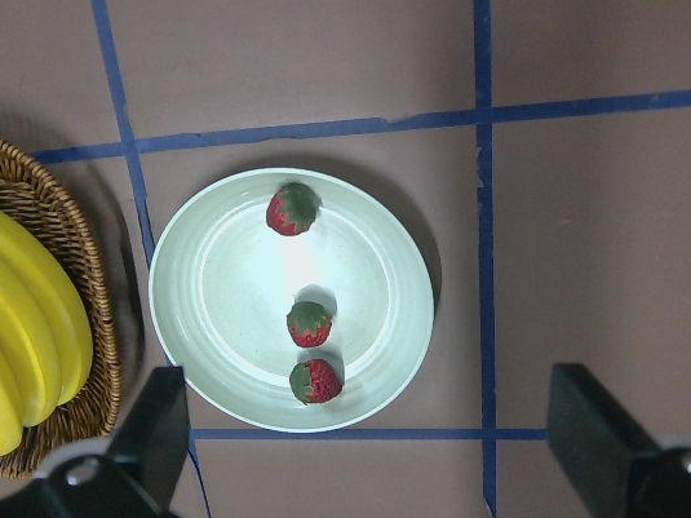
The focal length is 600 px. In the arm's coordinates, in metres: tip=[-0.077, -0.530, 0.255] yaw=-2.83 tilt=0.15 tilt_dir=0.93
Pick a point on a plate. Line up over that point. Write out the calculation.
Plate: pixel (227, 277)
Spot straight below the gripper: (396, 180)
Gap right in the image ≈ -0.120 m
Gap up in the image ≈ -0.072 m
Image right, in the arm's axes = (cos(yaw), sin(yaw)) = (cos(-2.83), sin(-2.83)) = (-0.952, -0.307)
Image up, in the arm's axes = (-sin(yaw), cos(yaw)) = (0.307, -0.952)
Move = gap right × image right + gap up × image up = -0.120 × (-0.952, -0.307) + (-0.072) × (0.307, -0.952) = (0.092, 0.105) m
Goal = tip + move = (-0.077, -0.530) + (0.092, 0.105) = (0.015, -0.425) m
Distance to move = √(0.092² + 0.105²) = 0.140 m
Lined up already (within 0.02 m)? 0.140 ≥ 0.02, so no
